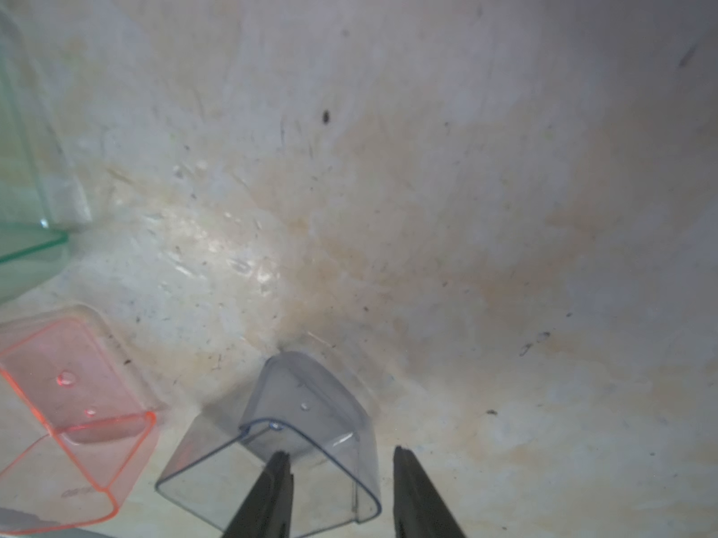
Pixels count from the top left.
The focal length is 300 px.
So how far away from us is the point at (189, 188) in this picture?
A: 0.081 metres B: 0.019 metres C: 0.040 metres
A
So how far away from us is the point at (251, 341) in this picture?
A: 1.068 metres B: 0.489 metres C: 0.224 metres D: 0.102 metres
D
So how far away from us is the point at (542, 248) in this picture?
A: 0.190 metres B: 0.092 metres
B
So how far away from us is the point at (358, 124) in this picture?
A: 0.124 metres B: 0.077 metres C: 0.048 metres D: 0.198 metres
B
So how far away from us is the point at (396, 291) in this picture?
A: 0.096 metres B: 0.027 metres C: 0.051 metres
A
